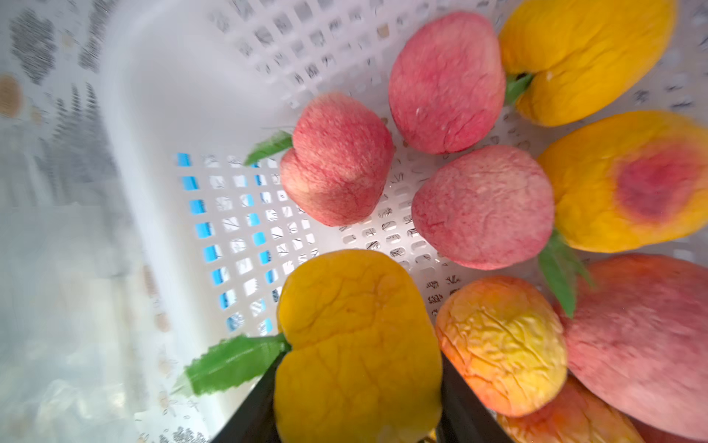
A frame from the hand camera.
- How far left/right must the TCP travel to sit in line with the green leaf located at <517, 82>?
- Right by 8.2 cm.
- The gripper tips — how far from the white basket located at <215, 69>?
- About 14.1 cm.
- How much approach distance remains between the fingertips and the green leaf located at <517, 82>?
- About 8.3 cm.
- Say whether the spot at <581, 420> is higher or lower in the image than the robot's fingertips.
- Lower.
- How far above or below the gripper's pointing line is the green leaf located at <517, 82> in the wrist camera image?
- Up by 9.2 cm.
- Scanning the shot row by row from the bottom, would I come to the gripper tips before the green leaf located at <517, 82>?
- Yes.
